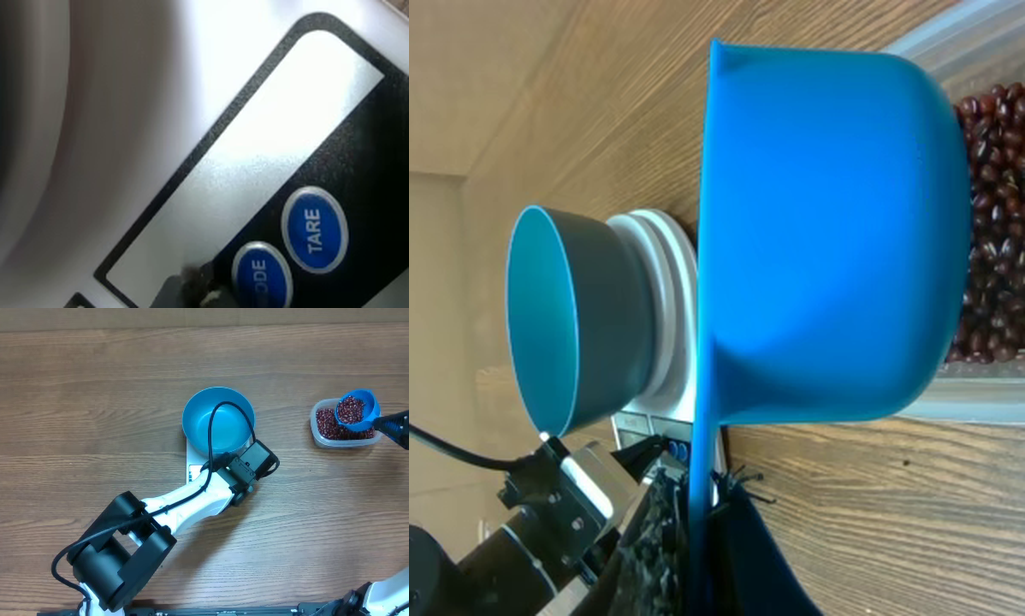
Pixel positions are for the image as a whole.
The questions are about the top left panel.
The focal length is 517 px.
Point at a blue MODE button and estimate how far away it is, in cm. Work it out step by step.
Location: (259, 281)
Opposite edges: (233, 281), (292, 281)
Apparent size = 292 - 233 = 59 px
Real size ≈ 1.1 cm
Depth = focal length · real size / apparent size = 517 · 1.1 / 59 = 9.6 cm
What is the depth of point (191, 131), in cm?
9.0
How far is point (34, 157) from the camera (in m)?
0.096
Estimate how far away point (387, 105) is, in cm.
7.8
